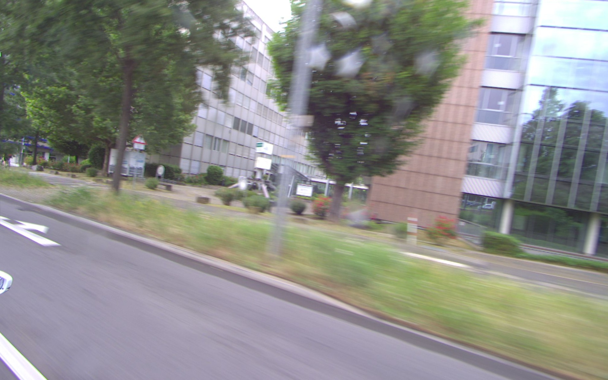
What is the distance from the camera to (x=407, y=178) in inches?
873

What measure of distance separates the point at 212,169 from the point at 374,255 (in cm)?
3129

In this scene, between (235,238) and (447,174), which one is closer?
(235,238)

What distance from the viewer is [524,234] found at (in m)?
21.8

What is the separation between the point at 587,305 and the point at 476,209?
20.0m

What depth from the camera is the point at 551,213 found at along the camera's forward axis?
21.5 metres

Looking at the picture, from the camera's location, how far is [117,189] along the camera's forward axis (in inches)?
426

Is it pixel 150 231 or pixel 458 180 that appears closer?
pixel 150 231

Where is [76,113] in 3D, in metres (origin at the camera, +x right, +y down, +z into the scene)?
(-16.22, -5.79, 22.12)

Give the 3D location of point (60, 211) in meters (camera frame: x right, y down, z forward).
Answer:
(-7.19, 0.36, 9.16)

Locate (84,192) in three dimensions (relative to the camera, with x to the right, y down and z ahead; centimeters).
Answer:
(-753, -20, 1063)

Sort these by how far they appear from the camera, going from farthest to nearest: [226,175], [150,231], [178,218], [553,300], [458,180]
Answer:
1. [226,175]
2. [458,180]
3. [178,218]
4. [150,231]
5. [553,300]

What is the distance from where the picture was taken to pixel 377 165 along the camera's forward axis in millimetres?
14670

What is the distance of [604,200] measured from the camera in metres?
19.5

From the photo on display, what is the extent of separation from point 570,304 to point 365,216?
47.2 ft

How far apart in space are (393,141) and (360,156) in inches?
61.3

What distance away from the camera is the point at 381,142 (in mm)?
13800

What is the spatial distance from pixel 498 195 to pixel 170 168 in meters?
30.4

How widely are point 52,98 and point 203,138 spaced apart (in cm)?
1680

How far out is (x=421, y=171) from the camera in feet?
72.1

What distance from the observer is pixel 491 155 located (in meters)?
22.0

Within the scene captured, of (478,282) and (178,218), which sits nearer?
(478,282)

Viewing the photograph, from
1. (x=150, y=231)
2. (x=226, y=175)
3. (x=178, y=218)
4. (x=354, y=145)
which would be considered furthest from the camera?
(x=226, y=175)
